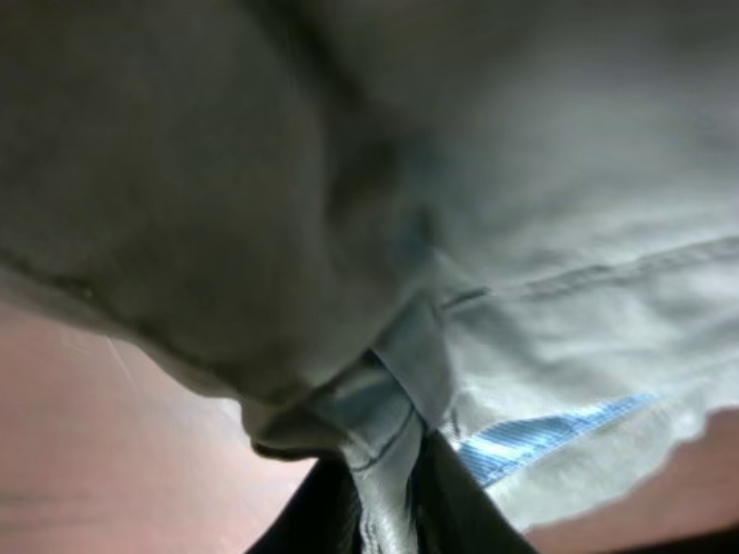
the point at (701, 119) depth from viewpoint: 9.6 cm.
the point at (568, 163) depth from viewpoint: 9.8 cm.
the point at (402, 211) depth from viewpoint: 9.8 cm.
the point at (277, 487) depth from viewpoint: 15.0 cm.
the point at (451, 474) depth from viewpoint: 7.3 cm.
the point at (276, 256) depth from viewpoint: 9.5 cm.
